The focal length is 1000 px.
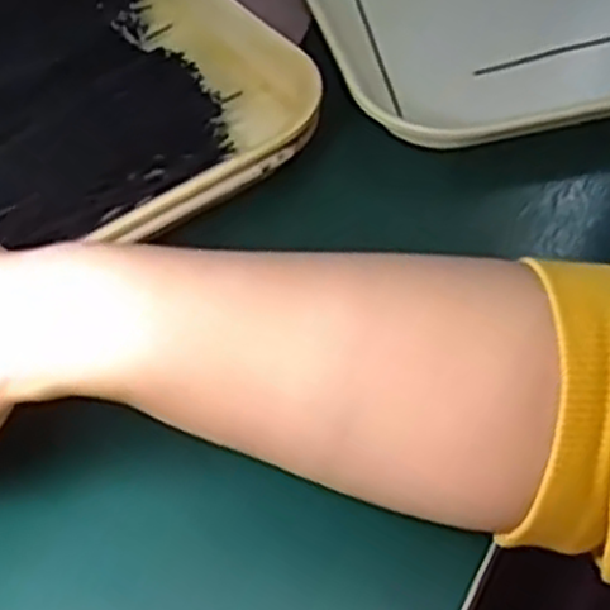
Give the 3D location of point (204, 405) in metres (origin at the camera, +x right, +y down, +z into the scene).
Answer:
(-0.030, 0.030, 0.301)

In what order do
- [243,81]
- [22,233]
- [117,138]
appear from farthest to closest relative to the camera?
[243,81], [117,138], [22,233]

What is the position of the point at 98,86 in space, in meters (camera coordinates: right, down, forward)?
(-0.100, -0.106, 0.475)

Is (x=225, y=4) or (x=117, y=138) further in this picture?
(x=225, y=4)

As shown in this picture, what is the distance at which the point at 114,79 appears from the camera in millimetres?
476

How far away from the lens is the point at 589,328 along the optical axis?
290mm

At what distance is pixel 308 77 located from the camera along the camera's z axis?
0.47 m

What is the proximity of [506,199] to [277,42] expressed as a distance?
5.34 inches

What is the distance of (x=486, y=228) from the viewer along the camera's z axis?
0.46 metres

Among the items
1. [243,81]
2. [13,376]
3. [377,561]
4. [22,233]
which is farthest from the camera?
[243,81]

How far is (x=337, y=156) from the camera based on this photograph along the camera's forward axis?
0.46 metres

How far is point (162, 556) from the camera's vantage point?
332mm

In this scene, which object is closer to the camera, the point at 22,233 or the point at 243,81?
the point at 22,233

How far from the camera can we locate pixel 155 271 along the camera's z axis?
11.76 inches

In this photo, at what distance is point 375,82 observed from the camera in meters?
0.51

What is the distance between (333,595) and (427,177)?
220 millimetres

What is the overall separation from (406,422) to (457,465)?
0.02m

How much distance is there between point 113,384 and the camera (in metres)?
0.29

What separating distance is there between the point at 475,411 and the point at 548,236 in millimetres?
169

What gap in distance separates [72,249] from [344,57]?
9.74 inches

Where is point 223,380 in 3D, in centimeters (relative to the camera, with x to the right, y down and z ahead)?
(-2.4, 2.2, 29.4)

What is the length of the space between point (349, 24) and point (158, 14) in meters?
0.11
